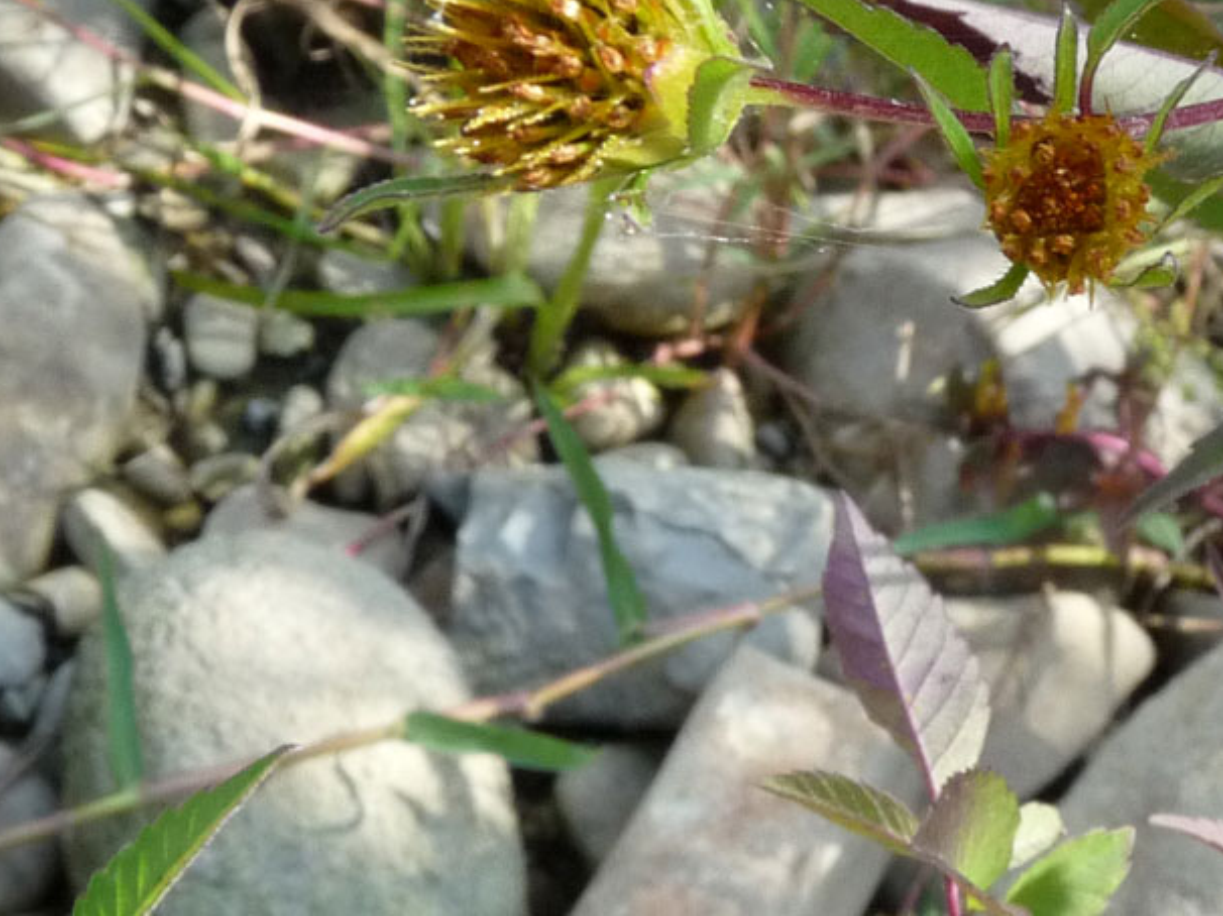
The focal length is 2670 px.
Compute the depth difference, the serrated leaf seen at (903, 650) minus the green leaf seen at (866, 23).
0.08 m
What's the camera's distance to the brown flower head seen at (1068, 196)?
0.21 m
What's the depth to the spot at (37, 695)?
0.37 m
